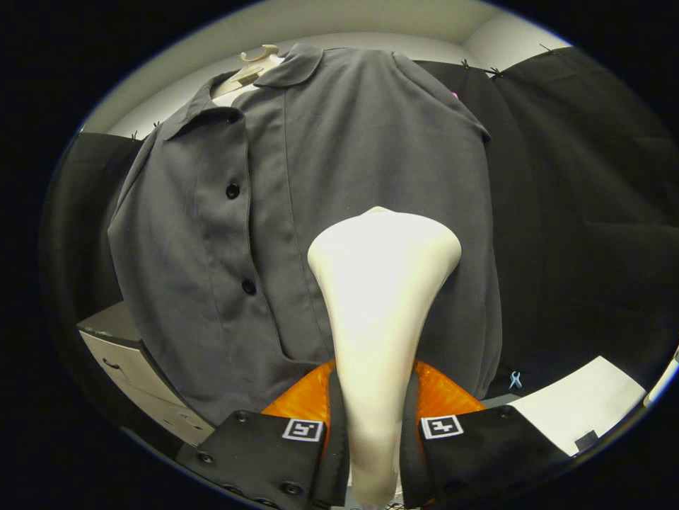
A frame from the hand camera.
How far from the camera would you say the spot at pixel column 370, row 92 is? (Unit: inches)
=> About 7.0 in.
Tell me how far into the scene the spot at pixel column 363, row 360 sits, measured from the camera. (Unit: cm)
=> About 10.0 cm.
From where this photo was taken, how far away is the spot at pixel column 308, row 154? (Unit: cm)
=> About 19.1 cm.
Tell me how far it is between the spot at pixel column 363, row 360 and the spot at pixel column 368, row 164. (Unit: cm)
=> About 16.9 cm.
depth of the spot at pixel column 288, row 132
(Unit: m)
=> About 0.191 m.
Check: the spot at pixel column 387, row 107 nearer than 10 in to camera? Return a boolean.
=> True
